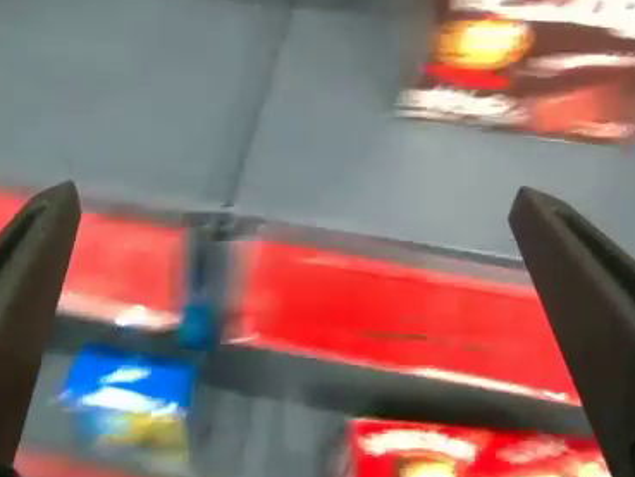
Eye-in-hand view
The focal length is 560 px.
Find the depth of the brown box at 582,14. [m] The camera is 0.187 meters from the brown box at 582,14.
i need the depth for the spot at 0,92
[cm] 21.8 centimeters or so.
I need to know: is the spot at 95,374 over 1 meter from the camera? No.
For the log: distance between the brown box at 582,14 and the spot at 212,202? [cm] Close to 13.6 centimeters.
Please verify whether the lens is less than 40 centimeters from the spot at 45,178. Yes.
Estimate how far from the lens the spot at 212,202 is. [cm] That's 19.6 centimeters.
